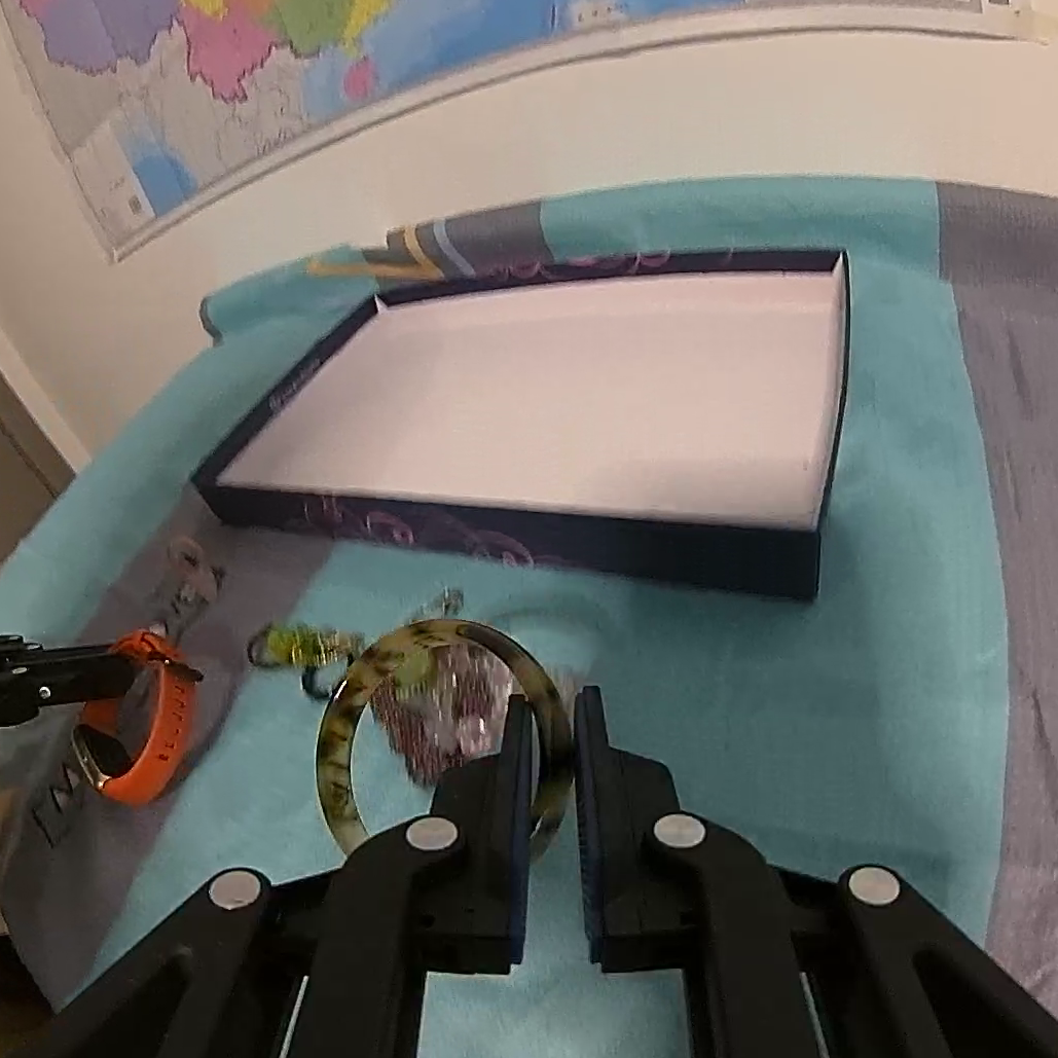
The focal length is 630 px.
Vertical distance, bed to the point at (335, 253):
4.0 cm.
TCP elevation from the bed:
3.9 cm.
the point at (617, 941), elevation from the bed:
8.1 cm.
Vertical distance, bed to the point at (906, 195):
3.4 cm.
